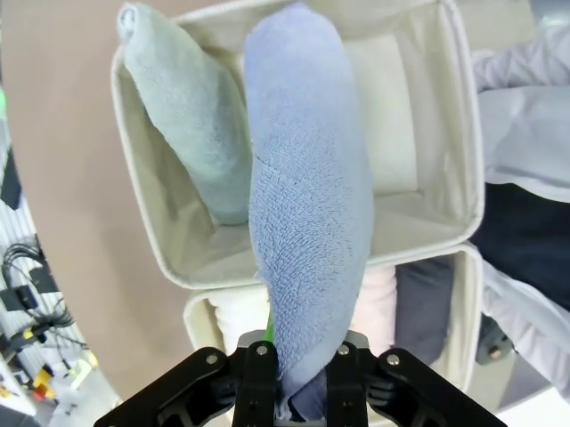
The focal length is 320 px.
Query: distance from camera to pixel <540, 150>?
a. 284 millimetres b. 494 millimetres c. 860 millimetres
Result: a
Query: Is it the case that the pale mint cone towel @ <191, 134> is closer to the camera than the blue towel @ <307, 223>?
a. No b. Yes
Result: a
Query: Let me know how far beyond pixel <315, 64> pixel <193, 105> sits along the viewing direction.
a. 26 millimetres b. 49 millimetres
Result: b
